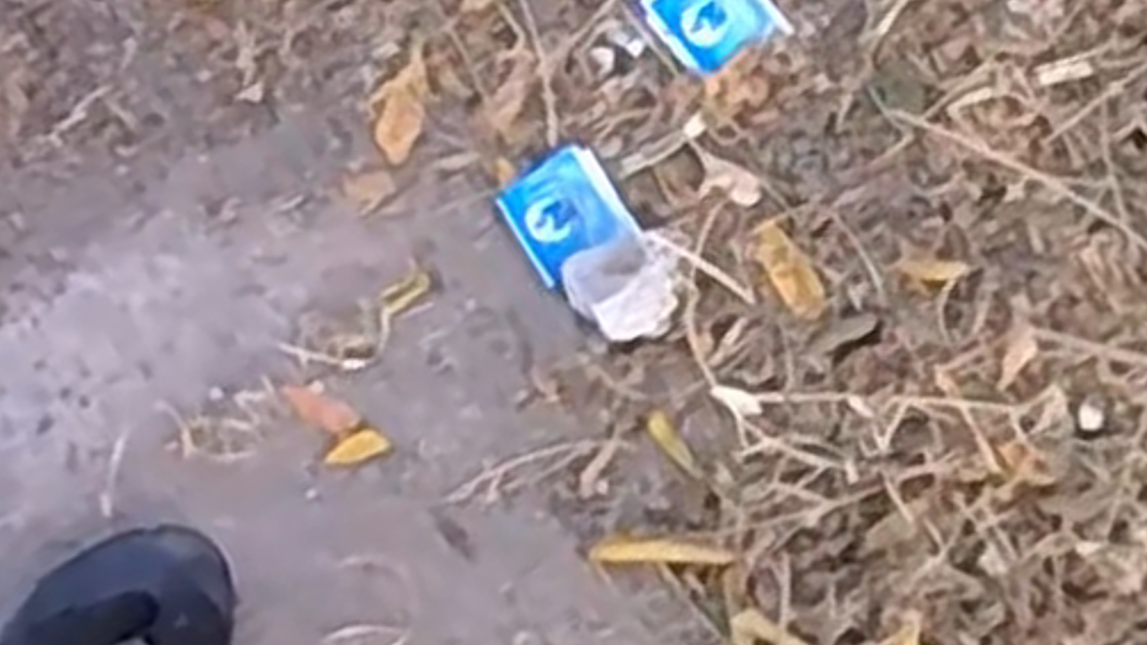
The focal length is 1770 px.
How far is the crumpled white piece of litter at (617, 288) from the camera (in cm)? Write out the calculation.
Edges: (562, 283), (686, 283)
Actual size: about 6.4 cm
Size in the image = 686 - 562 = 124 px
Depth = focal length * actual size / size in the image = 1770 * 6.4 / 124 = 91.4 cm
